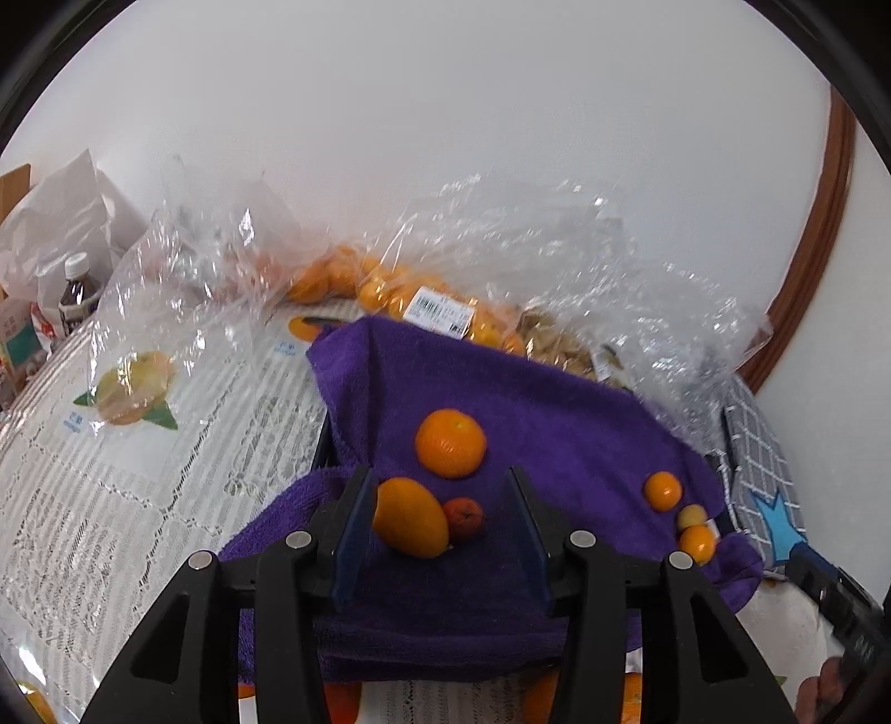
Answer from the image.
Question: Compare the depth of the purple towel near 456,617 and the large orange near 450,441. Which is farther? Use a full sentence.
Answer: Between the purple towel near 456,617 and the large orange near 450,441, the more distant from the lens is the large orange.

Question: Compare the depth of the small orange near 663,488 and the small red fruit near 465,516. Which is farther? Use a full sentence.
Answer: Between the small orange near 663,488 and the small red fruit near 465,516, the more distant from the lens is the small orange.

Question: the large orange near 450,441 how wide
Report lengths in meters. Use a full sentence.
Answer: The span of the large orange near 450,441 from edge to edge is 0.039 meters.

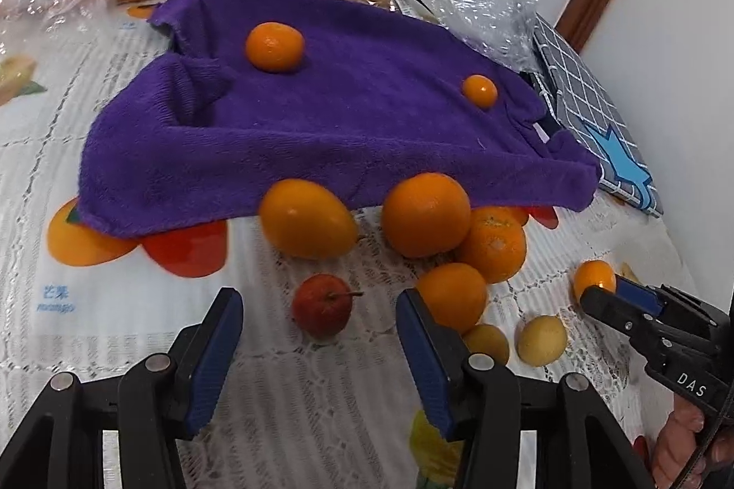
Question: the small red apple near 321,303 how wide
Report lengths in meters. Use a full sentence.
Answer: The span of the small red apple near 321,303 from edge to edge is 0.022 meters.

